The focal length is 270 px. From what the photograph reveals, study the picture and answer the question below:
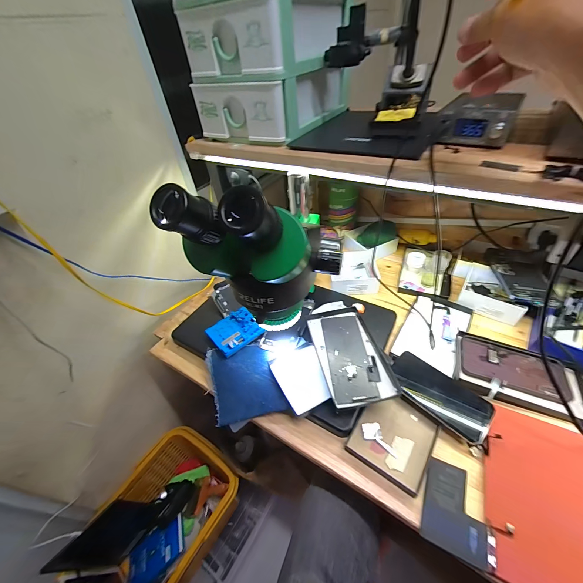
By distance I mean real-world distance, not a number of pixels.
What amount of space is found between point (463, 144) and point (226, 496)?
0.816m

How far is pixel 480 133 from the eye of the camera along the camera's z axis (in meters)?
0.344

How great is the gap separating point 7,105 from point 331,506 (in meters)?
0.665

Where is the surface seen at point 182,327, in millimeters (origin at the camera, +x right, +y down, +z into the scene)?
(-220, 74, 541)

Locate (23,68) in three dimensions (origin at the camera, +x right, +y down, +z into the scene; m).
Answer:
(-0.338, -0.282, 0.338)

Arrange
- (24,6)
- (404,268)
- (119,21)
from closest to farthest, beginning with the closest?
(24,6)
(119,21)
(404,268)

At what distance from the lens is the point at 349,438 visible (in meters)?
0.380

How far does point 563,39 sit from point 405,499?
0.444 meters

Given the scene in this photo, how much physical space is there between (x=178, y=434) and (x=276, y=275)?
0.710 metres

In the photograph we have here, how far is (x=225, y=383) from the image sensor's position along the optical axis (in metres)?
0.446

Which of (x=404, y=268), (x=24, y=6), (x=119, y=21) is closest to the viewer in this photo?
(x=24, y=6)

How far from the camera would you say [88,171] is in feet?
1.506

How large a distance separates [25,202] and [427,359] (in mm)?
618

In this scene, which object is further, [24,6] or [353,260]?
[353,260]

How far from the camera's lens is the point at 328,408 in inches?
15.60

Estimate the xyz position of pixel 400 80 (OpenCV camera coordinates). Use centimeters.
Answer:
(16.2, -31.4, 39.8)

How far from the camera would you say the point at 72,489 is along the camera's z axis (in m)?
0.541

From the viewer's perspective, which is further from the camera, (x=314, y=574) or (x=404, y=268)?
(x=404, y=268)

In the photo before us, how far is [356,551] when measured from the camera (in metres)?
0.370

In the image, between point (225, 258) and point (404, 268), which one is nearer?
point (225, 258)

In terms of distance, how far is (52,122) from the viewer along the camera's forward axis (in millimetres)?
378

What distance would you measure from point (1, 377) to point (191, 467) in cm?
55.8

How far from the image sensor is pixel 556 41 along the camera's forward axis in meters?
0.168
